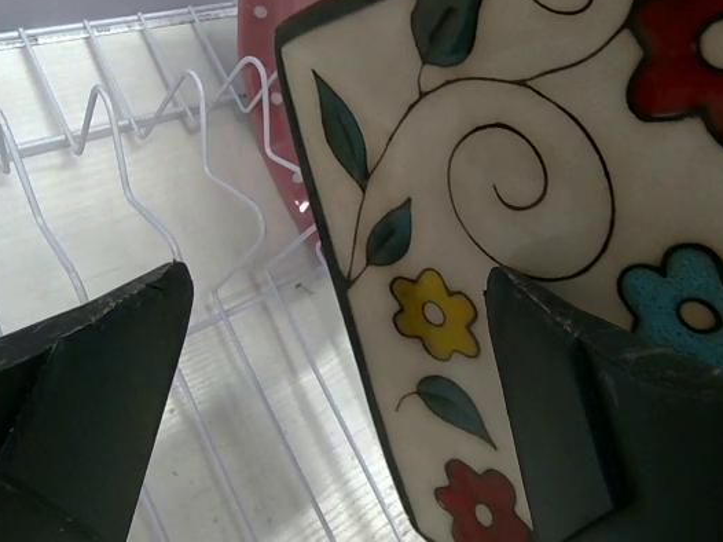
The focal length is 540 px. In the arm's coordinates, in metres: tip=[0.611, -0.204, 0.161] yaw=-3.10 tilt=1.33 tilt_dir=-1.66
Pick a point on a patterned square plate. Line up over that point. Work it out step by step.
Patterned square plate: at (560, 98)
Where the gripper would land: (218, 354)
Offset right in the picture ~ 0.019 m
Offset up in the picture ~ 0.021 m
Picture right, in the arm's axes = (cos(yaw), sin(yaw)) = (cos(-3.10), sin(-3.10)) = (-0.999, -0.042)
Picture up, in the arm's axes = (-sin(yaw), cos(yaw)) = (0.042, -0.999)
Move = offset right * picture right + offset up * picture up = 0.019 * (-0.999, -0.042) + 0.021 * (0.042, -0.999) = (-0.018, -0.022) m
Goal = tip + move = (0.611, -0.204) + (-0.018, -0.022) = (0.593, -0.226) m
Distance to move = sqrt((-0.018)**2 + (-0.022)**2) = 0.028 m
Lined up to begin with (within 0.02 m)? 0.028 >= 0.02, so no
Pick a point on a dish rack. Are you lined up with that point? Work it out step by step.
Dish rack: at (92, 150)
Where the gripper would land: (218, 354)
Offset right in the picture ~ -0.074 m
Offset up in the picture ~ 0.093 m
Picture right, in the arm's axes = (cos(yaw), sin(yaw)) = (cos(-3.10), sin(-3.10)) = (-0.999, -0.042)
Picture up, in the arm's axes = (-sin(yaw), cos(yaw)) = (0.042, -0.999)
Move = offset right * picture right + offset up * picture up = -0.074 * (-0.999, -0.042) + 0.093 * (0.042, -0.999) = (0.078, -0.090) m
Goal = tip + move = (0.611, -0.204) + (0.078, -0.090) = (0.689, -0.294) m
Distance to move = sqrt(0.078**2 + (-0.090)**2) = 0.119 m
Lined up (within 0.02 m)? 0.119 >= 0.02, so no
